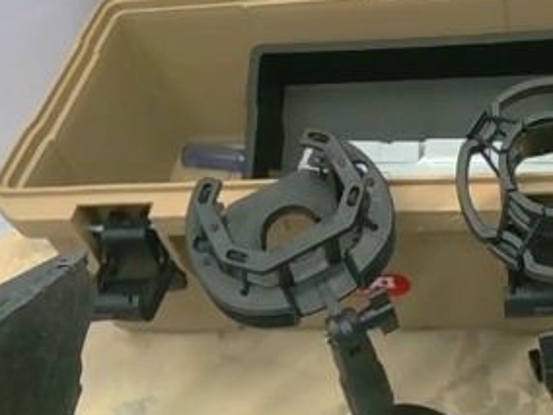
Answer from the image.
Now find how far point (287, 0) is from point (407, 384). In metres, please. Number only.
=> 0.300
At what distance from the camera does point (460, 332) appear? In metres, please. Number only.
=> 0.599
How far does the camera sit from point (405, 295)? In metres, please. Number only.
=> 0.565
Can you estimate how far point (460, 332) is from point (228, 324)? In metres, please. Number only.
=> 0.171
